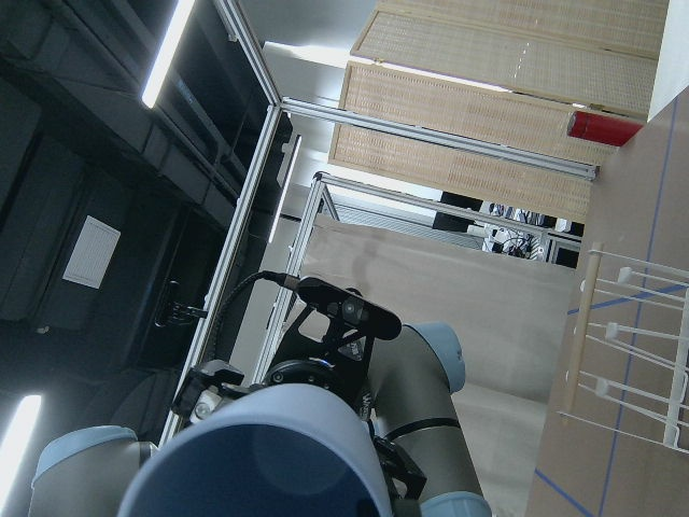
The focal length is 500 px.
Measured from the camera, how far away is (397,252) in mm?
1928

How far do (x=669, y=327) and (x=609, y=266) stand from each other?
1.064ft

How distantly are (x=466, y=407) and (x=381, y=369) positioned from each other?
4.252 feet

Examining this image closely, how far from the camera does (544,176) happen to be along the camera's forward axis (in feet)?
5.933

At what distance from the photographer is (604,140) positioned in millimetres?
1217

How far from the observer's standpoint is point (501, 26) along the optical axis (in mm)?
2011

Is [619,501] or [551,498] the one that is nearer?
[619,501]

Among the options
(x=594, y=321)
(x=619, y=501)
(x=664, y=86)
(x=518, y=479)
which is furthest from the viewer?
(x=518, y=479)

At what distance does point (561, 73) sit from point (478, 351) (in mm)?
1076

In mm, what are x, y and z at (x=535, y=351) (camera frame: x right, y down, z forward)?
(688, 342, 1790)

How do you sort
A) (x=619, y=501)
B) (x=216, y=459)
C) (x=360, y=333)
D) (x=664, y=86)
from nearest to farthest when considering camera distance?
(x=216, y=459) < (x=360, y=333) < (x=619, y=501) < (x=664, y=86)

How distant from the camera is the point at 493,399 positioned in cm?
171.3

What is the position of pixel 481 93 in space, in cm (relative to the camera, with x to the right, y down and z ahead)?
(49.7, -59.4, 180.3)

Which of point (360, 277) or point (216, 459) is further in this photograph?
point (360, 277)

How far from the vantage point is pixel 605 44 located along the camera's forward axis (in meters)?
1.936

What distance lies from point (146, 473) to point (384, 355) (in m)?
0.418

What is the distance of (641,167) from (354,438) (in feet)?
3.648

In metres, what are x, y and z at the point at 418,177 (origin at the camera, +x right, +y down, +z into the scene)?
(0.277, -0.300, 1.875)

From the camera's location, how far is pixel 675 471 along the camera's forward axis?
0.660 m

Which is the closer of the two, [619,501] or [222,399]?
[222,399]

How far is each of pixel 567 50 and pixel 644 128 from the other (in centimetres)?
101.1

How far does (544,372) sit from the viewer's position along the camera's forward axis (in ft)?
5.835

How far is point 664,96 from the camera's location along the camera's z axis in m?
1.243
